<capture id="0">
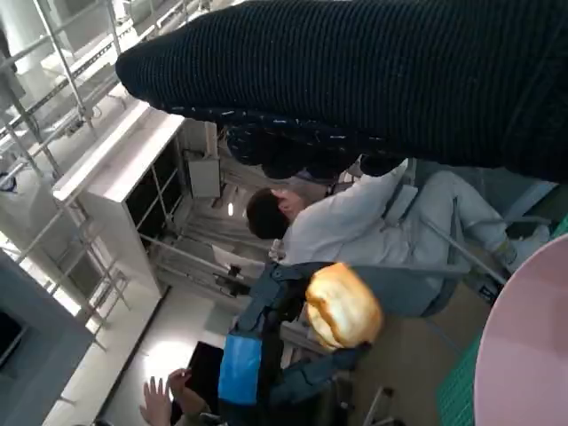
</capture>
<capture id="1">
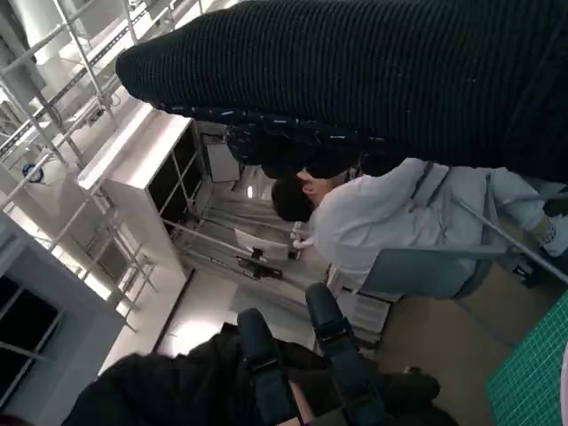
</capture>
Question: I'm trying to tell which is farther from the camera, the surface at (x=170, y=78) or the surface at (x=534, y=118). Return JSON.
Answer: {"value": "surface at (x=170, y=78)"}

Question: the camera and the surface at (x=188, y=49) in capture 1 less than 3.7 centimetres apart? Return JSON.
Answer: {"value": false}

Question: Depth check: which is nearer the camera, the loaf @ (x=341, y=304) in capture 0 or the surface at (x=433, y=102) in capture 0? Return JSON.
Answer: {"value": "surface at (x=433, y=102) in capture 0"}

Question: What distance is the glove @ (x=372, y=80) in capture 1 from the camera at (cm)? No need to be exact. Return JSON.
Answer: {"value_cm": 7}

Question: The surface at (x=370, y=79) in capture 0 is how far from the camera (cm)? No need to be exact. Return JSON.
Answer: {"value_cm": 8}

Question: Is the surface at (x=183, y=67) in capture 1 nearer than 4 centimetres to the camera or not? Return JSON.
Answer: {"value": false}

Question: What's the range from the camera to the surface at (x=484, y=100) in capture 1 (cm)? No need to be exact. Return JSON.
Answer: {"value_cm": 7}

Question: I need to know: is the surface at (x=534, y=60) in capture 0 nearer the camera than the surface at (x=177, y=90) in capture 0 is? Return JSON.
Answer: {"value": true}

